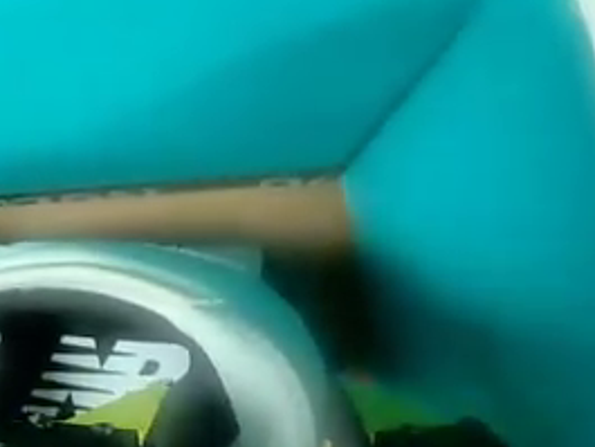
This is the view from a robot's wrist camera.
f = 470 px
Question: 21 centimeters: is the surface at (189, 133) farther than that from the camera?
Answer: nope

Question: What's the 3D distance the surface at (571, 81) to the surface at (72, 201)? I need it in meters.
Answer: 0.176 meters

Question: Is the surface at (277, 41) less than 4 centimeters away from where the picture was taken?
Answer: nope

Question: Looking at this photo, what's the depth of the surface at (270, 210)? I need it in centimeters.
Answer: 18.7 centimeters

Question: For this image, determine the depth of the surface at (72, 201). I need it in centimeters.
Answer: 17.7 centimeters

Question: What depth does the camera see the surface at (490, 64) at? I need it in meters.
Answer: 0.085 meters

